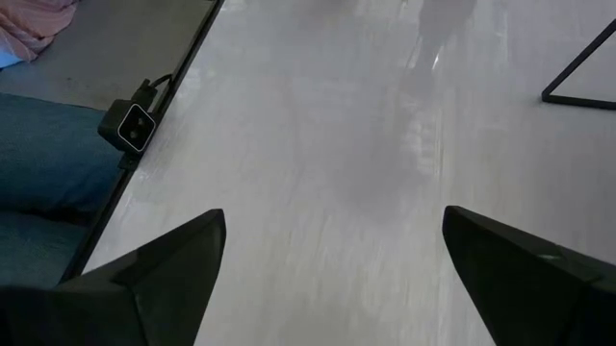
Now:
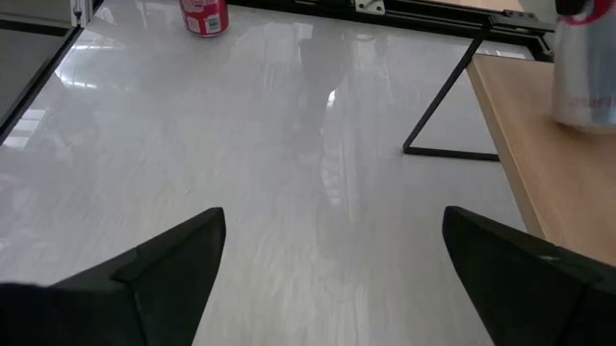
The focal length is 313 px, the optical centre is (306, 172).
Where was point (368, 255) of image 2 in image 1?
[493, 199]
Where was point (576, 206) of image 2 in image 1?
out of view
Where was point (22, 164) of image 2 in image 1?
[193, 104]
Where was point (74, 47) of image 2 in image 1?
[221, 10]
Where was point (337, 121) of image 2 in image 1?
[464, 69]
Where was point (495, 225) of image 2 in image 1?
on the gripper
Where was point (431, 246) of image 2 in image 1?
[567, 198]
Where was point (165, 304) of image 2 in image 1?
on the gripper
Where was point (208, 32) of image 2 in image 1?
out of view
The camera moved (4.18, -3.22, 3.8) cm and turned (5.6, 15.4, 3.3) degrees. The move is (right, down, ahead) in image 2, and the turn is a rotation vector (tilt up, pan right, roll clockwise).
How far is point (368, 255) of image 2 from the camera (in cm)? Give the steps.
Match in image 1: (493, 199)
Lens distortion: small
Corrected for the turn = (493, 199) rotated by (-5.6, -15.4, -3.3) degrees = (396, 218)
Shift in y = 218 - 255 = -37 px
Pixels from centre = 218 - 172 = 46 px
Depth = (focal length * move down - pixels from centre * move ahead) / shift = (313 * (-3.22) - 46 * 3.8) / (-37) = (-1007.86 - 174.8) / (-37) = -1182.66 / (-37) = 32.0 cm
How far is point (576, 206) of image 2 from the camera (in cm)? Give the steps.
Match in image 1: out of view, so can't triangulate
Depth by eye: about 20.2 cm
